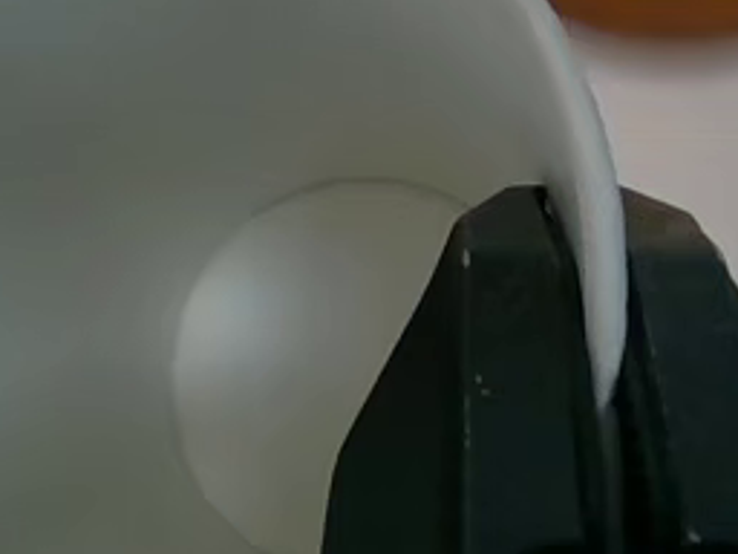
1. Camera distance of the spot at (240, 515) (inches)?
5.5 inches
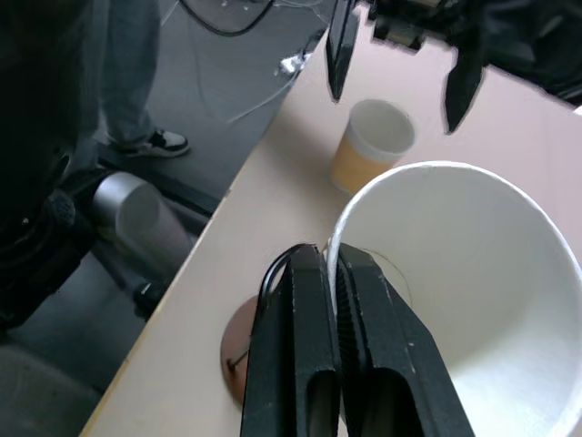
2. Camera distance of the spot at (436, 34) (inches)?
9.0 inches
